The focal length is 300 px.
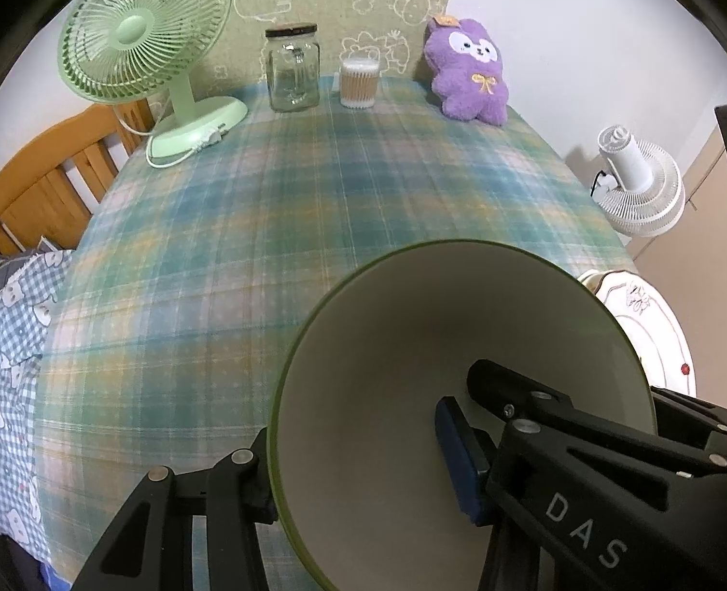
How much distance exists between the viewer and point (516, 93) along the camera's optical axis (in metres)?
0.467

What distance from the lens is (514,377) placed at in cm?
9.5

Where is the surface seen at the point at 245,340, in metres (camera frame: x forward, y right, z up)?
(0.190, -0.081, -0.029)

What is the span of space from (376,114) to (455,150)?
0.129 metres

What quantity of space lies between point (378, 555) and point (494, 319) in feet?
0.322

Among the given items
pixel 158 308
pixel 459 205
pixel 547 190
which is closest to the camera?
pixel 158 308

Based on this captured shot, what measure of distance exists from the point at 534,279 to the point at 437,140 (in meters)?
0.316

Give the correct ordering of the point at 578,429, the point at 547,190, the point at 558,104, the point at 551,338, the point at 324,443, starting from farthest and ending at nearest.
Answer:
the point at 558,104, the point at 547,190, the point at 551,338, the point at 324,443, the point at 578,429

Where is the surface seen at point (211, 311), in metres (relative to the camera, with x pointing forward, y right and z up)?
(0.199, -0.113, -0.010)

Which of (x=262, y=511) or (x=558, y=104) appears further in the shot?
(x=558, y=104)

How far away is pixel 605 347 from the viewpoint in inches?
3.33

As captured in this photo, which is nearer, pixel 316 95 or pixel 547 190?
pixel 547 190

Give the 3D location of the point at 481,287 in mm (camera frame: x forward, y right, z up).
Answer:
(105, 44, 4)

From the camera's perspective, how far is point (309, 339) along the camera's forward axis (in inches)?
2.95

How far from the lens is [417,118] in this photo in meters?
0.374

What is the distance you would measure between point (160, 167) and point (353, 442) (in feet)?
1.316

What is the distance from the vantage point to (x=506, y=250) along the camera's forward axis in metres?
0.097

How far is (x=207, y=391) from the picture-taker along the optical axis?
0.556 ft

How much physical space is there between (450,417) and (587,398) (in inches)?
2.32

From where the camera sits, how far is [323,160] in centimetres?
30.0

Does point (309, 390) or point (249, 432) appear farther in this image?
point (249, 432)

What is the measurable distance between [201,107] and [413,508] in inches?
21.46

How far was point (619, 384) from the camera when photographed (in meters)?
0.077
